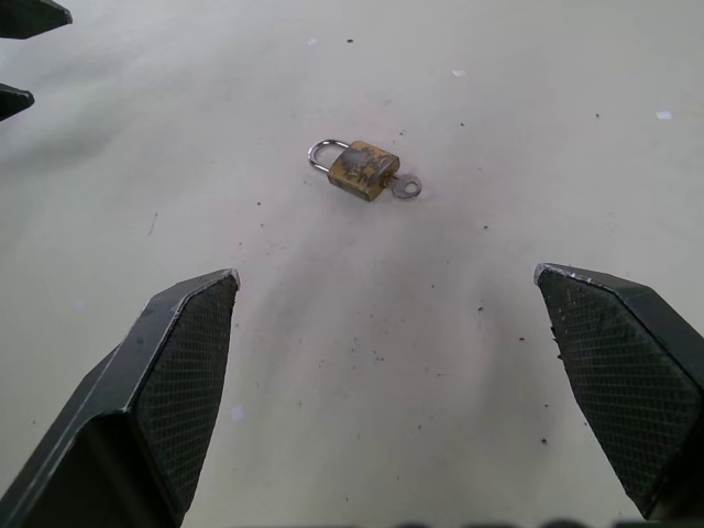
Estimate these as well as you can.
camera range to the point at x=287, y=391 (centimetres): 14
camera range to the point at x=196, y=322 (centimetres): 8
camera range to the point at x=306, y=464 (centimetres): 13
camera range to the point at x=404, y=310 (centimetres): 15
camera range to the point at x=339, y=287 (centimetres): 16
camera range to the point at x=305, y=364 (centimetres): 15
